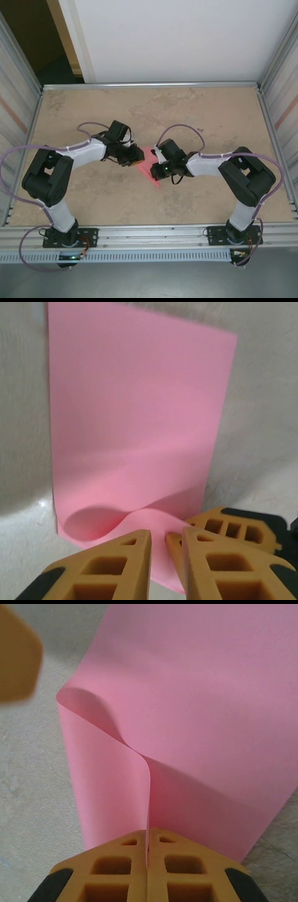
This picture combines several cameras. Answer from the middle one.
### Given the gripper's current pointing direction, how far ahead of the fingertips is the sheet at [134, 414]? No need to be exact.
4cm

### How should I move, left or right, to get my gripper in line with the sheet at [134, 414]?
left

